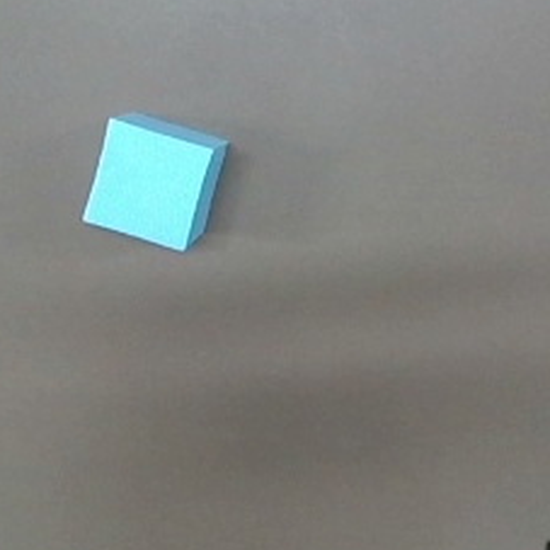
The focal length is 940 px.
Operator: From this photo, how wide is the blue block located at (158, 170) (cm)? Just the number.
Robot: 6.2
